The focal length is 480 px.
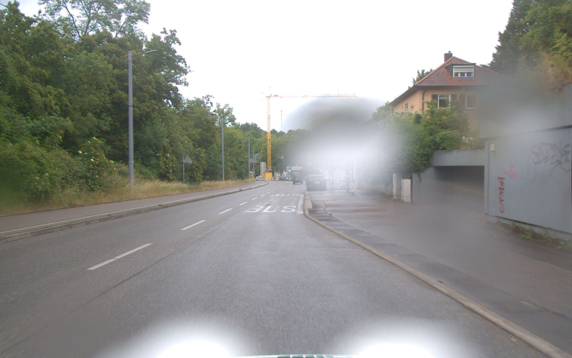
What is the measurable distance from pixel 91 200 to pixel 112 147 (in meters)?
15.8

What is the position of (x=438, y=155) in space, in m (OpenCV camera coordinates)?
(7.37, -0.98, 23.90)

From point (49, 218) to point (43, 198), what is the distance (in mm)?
3383

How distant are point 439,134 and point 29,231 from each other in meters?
18.5

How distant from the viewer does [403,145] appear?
23282mm

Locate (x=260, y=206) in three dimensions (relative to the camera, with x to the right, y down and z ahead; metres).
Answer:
(-1.43, 1.38, 22.68)

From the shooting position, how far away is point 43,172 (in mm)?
19001

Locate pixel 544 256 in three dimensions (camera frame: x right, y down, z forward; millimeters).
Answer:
(4387, 1315, 8322)

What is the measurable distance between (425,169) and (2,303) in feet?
68.0

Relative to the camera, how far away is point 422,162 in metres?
23.4

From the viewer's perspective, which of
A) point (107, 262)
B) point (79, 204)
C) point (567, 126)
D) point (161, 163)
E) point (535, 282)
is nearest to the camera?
point (535, 282)

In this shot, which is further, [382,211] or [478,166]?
[478,166]

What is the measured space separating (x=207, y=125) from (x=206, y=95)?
14945 millimetres

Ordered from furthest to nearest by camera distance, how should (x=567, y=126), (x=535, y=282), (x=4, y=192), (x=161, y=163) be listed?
(x=161, y=163), (x=4, y=192), (x=567, y=126), (x=535, y=282)

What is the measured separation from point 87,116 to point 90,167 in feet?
22.9

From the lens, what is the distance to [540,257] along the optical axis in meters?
8.24

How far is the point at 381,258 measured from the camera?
28.6 feet

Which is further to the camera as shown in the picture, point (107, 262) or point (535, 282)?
point (107, 262)

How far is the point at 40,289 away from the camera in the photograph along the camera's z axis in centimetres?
638

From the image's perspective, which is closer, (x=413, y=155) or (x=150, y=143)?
(x=413, y=155)

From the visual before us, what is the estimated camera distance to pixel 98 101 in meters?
31.2

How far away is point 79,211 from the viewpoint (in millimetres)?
18129

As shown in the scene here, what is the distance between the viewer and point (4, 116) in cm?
1901
